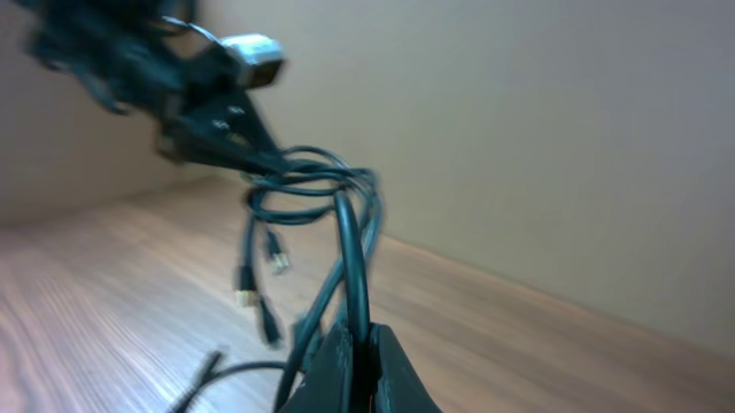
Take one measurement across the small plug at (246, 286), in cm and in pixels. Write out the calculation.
Physical size ≈ 3.0 cm
Edges: (246, 265), (246, 305)
Apparent size = 305 - 265 = 40 px
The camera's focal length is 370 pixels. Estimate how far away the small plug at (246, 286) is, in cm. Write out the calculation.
Depth = focal length × physical size / apparent size = 370 × 3.0 / 40 = 27.8 cm
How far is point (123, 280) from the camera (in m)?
0.631
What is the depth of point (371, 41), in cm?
74.2
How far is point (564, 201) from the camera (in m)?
0.628
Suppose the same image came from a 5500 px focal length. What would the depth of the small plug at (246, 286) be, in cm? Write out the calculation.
Depth = focal length × physical size / apparent size = 5500 × 3.0 / 40 = 412.5 cm
